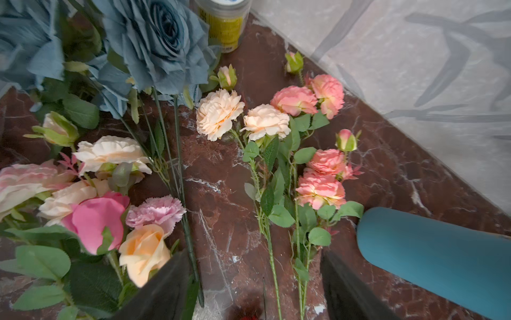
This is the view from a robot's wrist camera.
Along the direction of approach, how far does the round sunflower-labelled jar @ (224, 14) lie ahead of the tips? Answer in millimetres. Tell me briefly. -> Roughly 223mm.
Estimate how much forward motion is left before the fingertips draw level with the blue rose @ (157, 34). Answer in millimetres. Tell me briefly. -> Roughly 112mm ahead of the tips.
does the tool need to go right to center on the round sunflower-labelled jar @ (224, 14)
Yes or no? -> No
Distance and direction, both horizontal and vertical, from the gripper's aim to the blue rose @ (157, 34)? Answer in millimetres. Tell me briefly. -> 80mm to the left and 108mm up in the gripper frame.
